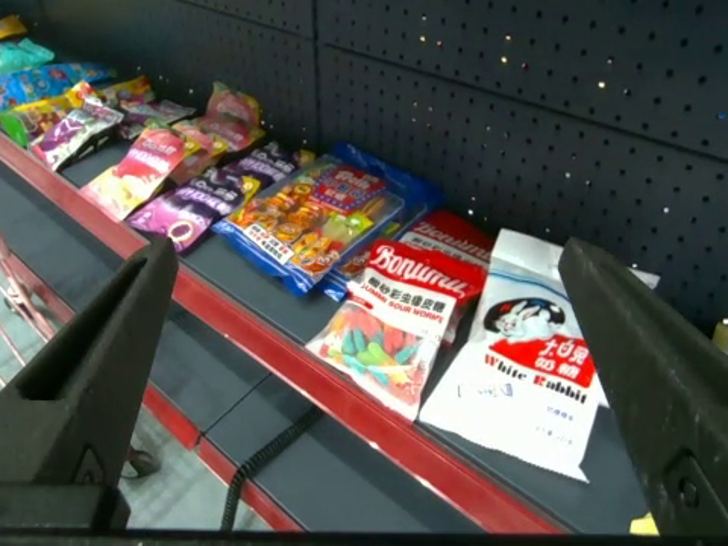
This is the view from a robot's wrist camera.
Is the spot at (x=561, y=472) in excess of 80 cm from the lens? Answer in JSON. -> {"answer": false}
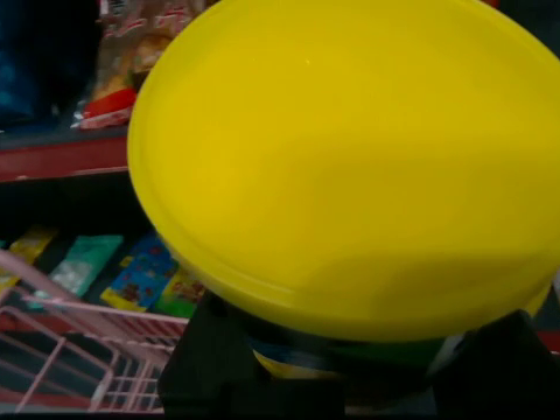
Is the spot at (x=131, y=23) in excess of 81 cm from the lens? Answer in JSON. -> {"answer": false}
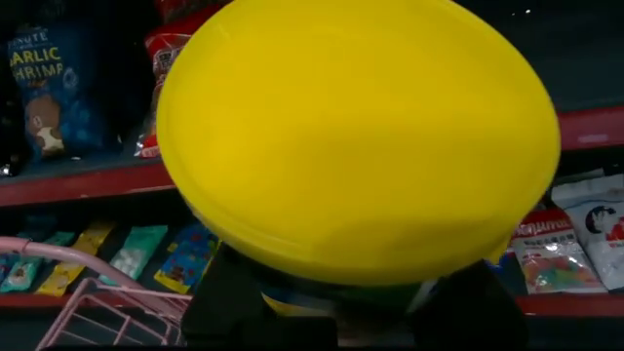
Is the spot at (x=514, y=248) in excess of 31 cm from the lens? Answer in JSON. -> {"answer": true}
